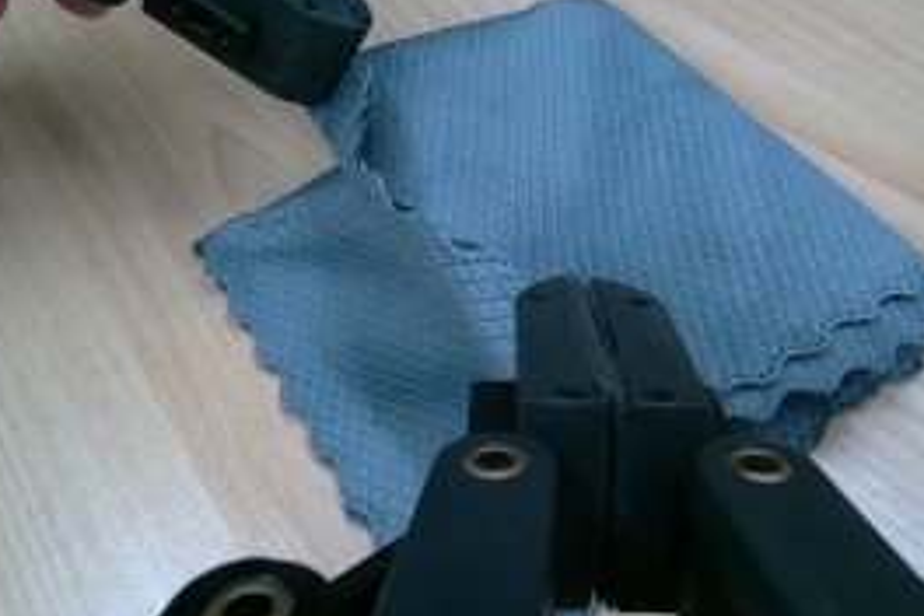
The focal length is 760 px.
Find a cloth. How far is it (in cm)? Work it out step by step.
Position in the image: (551, 155)
Edge pixels: (305, 415), (778, 136)
Span in pixels = √((778 - 305)² + (415 - 136)²) = 549 px
True span ≈ 12.0 cm
Distance = focal length · true span / span in pixels = 760 · 12.0 / 549 = 16.6 cm
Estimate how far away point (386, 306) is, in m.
0.171
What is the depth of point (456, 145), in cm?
17.5
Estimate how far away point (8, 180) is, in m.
0.210
